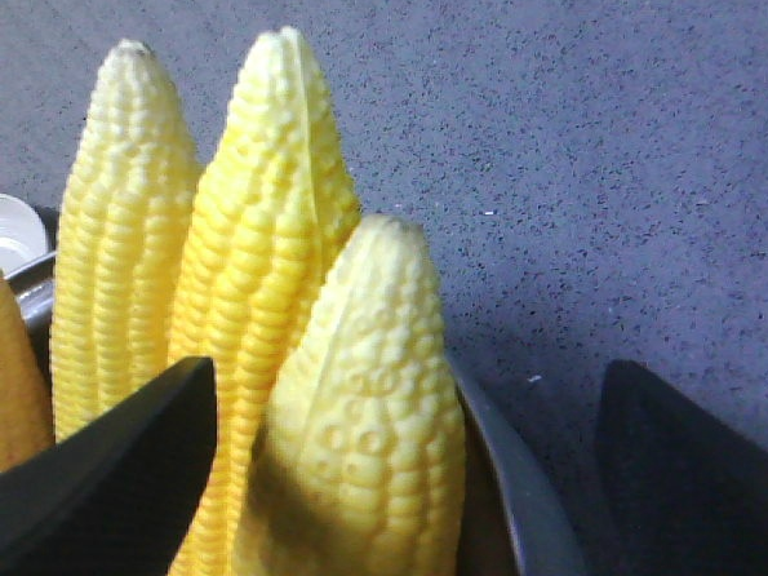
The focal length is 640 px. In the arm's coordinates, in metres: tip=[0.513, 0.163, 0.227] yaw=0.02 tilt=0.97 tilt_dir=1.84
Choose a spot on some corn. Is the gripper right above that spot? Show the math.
Corn: at (133, 178)
Where the gripper would land: (411, 407)
Error right in the picture ≈ -0.066 m
Error up in the picture ≈ 0.057 m
Picture right, in the arm's axes = (cos(yaw), sin(yaw)) = (cos(0.02), sin(0.02)) = (1.000, 0.020)
Picture up, in the arm's axes = (-sin(yaw), cos(yaw)) = (-0.020, 1.000)
Move = error right × picture right + error up × picture up = -0.066 × (1.000, 0.020) + 0.057 × (-0.020, 1.000) = (-0.067, 0.056) m
Target = tip + move = (0.513, 0.163) + (-0.067, 0.056) = (0.446, 0.219) m
Length of the move = √((-0.067)² + 0.056²) = 0.087 m
Lined up (within 0.02 m)? 0.087 ≥ 0.02, so no
